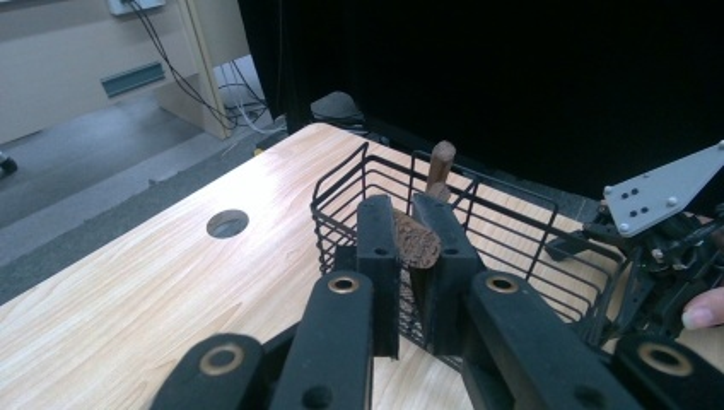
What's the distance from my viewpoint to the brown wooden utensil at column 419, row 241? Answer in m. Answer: 0.084 metres
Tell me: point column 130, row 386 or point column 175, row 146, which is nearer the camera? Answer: Point column 130, row 386
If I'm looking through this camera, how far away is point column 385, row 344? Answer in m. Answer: 0.081 metres
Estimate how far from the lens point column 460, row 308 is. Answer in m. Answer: 0.079 metres
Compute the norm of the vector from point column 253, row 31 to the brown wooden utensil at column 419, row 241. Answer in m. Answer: 1.473 metres
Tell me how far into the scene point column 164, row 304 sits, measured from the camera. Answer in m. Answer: 0.363 metres
